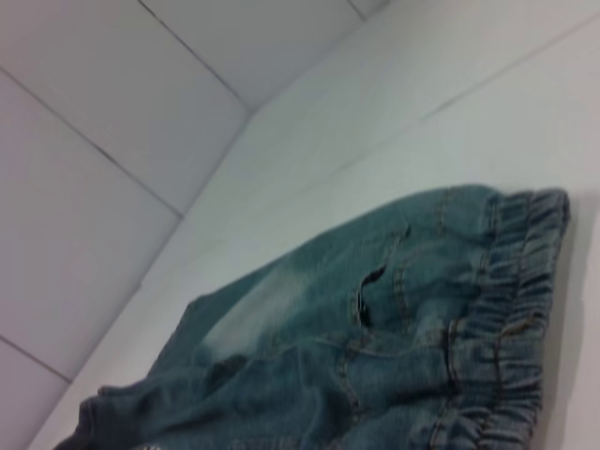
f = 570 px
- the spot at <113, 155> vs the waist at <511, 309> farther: The spot at <113, 155>.
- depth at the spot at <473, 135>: 481 mm.
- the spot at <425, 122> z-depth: 577 mm.
